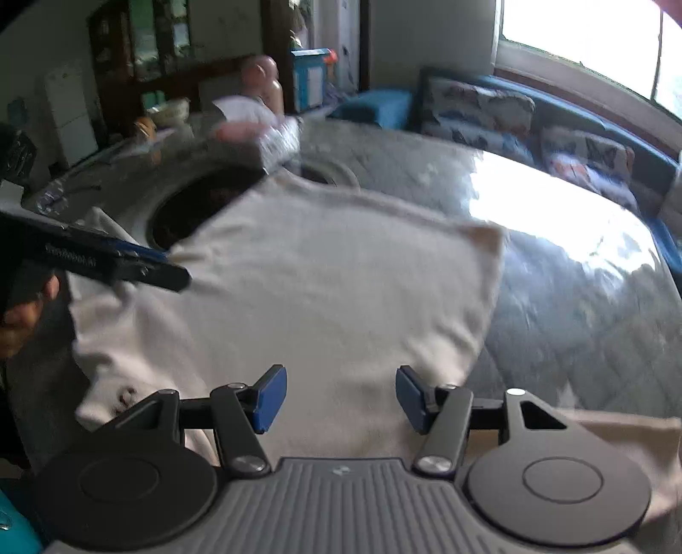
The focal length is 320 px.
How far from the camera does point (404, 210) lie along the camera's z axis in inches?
12.77

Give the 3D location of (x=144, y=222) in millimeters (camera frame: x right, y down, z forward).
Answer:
(-251, -93, 343)

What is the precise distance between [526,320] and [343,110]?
1255mm

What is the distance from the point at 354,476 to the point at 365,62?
222.8cm

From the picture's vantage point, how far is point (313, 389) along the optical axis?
18.6 cm

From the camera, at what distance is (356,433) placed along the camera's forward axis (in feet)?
0.534

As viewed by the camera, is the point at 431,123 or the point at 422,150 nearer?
the point at 422,150

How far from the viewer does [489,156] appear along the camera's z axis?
0.476 metres

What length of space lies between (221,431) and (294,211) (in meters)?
0.295

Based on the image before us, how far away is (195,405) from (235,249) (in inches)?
8.87

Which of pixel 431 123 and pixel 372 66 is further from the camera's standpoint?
pixel 372 66

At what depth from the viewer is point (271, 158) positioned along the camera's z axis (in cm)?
41.3

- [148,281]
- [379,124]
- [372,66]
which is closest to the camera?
[148,281]

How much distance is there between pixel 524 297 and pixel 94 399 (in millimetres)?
345

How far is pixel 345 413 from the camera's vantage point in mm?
174

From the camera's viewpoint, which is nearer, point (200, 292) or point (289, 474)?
point (289, 474)

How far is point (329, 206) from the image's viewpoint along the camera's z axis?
337mm

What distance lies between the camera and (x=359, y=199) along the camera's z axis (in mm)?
344

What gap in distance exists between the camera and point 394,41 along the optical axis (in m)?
1.468

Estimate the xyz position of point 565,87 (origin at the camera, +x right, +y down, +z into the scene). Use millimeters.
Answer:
(1637, -1510, 1481)

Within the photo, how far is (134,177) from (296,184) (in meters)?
0.330

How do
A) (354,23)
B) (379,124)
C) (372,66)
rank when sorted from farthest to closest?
(354,23) → (372,66) → (379,124)

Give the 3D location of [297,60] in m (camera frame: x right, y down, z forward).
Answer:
(-0.402, -2.182, 2.340)
